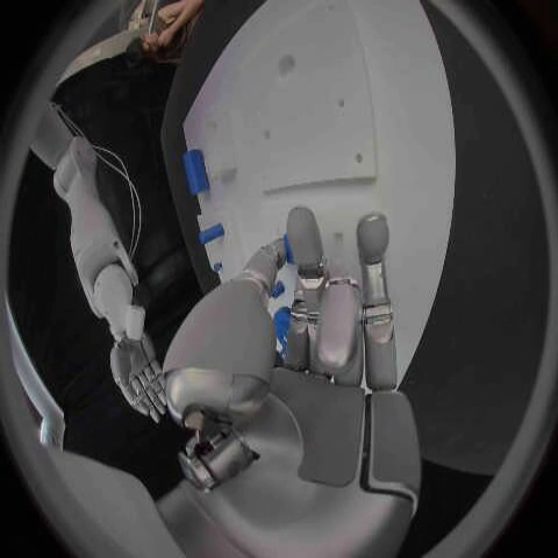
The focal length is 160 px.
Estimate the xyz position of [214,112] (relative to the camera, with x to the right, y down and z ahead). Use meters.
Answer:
(-0.081, -0.162, 0.140)

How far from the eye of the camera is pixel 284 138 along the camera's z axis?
0.108 meters

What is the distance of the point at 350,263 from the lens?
0.371ft

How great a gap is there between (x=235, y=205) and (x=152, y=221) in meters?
1.171

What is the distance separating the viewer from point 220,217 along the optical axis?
0.725ft

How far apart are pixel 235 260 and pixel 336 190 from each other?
17.5cm

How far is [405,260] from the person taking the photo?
3.51 inches

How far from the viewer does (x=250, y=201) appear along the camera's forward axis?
176 mm

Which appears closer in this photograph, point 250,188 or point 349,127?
point 349,127

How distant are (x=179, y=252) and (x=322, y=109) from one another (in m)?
1.352

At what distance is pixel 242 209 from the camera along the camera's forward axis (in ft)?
0.630

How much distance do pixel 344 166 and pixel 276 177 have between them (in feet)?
0.208

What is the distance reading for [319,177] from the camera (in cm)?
10.3

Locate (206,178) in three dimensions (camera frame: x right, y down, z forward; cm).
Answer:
(-12.3, -13.3, 22.3)

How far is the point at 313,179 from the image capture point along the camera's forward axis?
0.350 feet

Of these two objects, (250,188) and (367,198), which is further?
(250,188)

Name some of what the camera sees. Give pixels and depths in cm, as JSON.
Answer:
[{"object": "small blue plastic peg", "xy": [281, 331], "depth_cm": 20.2}]
